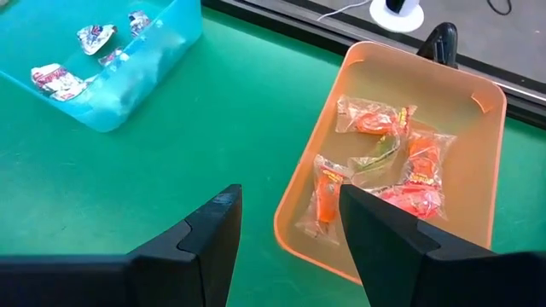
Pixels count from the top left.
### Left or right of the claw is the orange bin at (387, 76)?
right

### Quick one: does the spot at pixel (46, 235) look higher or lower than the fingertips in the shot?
Lower.

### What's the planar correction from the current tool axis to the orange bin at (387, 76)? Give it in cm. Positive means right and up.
(9.5, 3.2)

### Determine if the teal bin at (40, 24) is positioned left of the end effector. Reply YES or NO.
YES.

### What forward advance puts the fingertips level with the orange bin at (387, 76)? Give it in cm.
16.8

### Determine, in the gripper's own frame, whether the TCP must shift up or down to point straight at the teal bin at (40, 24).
up

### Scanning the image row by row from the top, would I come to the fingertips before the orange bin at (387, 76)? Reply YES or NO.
NO.

